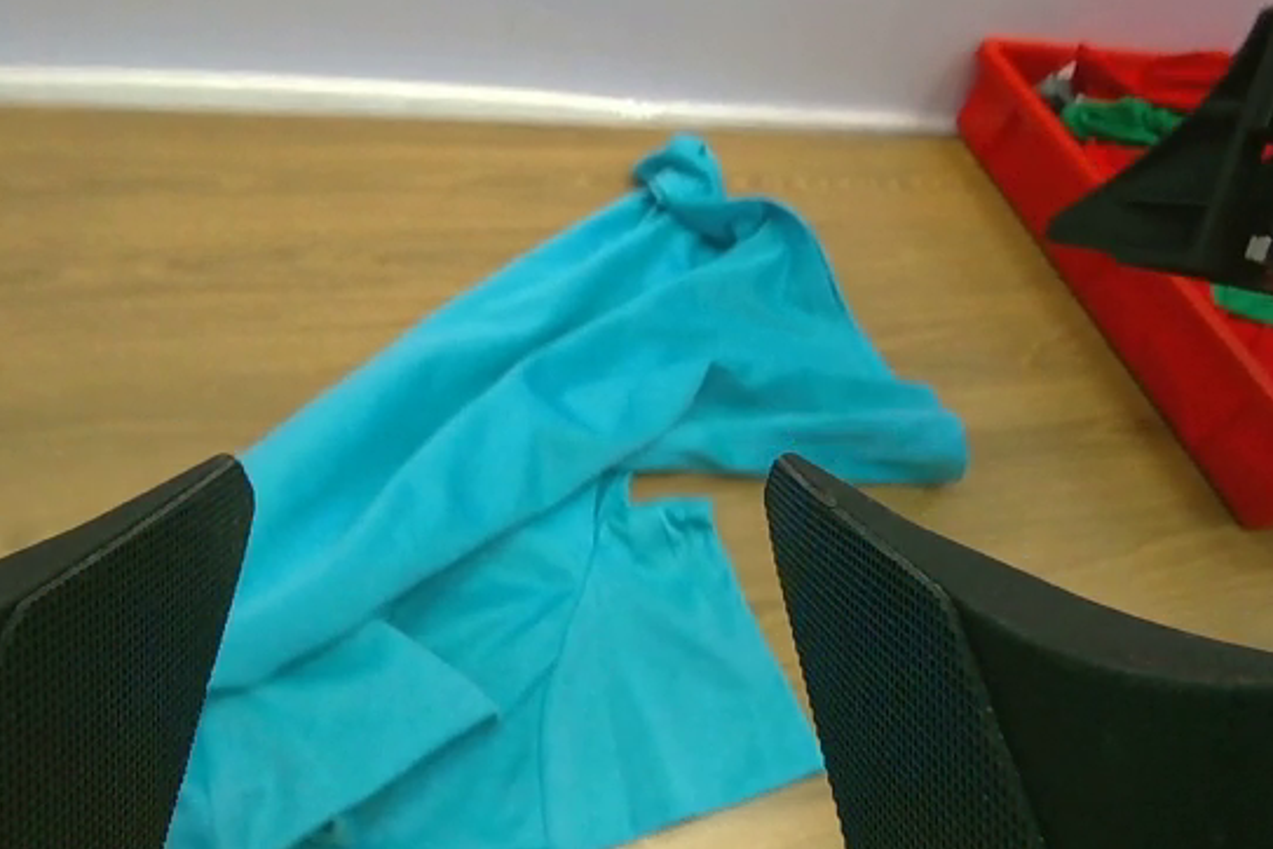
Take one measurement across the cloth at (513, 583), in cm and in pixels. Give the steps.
Physical span ≈ 25.9 cm
Opposite edges: (358, 371), (685, 818)
Apparent span = sqrt((685 - 358)^2 + (818 - 371)^2) = 554 px
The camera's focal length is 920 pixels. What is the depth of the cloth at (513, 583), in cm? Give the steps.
Depth = focal length * physical span / apparent span = 920 * 25.9 / 554 = 43.0 cm
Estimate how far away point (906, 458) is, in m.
0.520
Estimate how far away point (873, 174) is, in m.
0.730
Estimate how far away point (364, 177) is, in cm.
60.2
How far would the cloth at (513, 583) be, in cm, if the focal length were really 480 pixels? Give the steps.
Depth = focal length * physical span / apparent span = 480 * 25.9 / 554 = 22.4 cm
